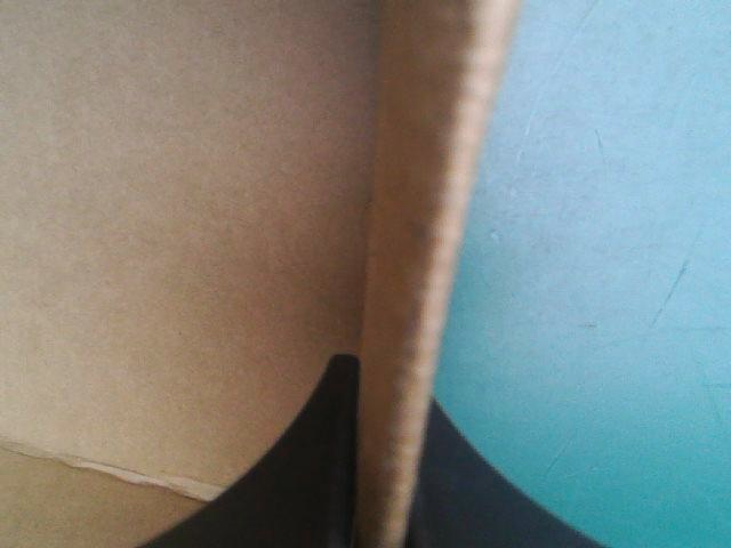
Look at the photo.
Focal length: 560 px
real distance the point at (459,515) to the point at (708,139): 0.186 metres
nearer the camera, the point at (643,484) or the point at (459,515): the point at (459,515)
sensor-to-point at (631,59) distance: 0.198 metres
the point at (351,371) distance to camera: 0.108 metres
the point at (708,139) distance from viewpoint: 0.199 metres
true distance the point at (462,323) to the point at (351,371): 0.114 metres
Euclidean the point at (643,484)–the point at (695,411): 0.035 metres
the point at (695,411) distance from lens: 0.213 metres
